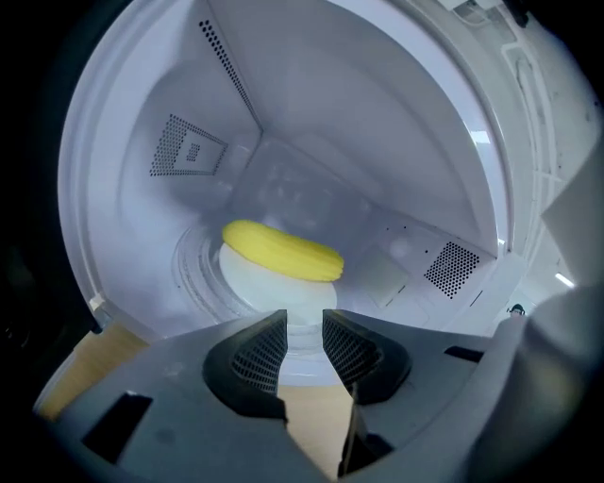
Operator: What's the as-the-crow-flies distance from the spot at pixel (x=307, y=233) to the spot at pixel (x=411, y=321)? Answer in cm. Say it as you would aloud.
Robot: twenty-two centimetres
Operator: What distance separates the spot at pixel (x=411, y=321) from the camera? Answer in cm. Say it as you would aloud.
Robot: thirteen centimetres
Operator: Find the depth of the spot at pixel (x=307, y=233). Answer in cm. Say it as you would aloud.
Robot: twenty-eight centimetres
